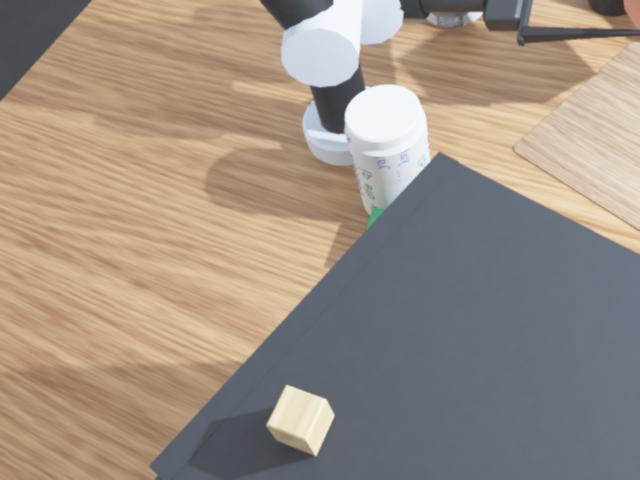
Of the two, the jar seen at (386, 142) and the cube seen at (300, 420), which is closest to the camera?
Between the jar seen at (386, 142) and the cube seen at (300, 420), the one that comes first in depth is the cube.
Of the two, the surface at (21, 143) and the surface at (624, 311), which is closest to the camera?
Between the surface at (21, 143) and the surface at (624, 311), the one that comes first in depth is the surface at (624, 311).
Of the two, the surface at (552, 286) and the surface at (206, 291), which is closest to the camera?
Between the surface at (552, 286) and the surface at (206, 291), the one that comes first in depth is the surface at (552, 286).
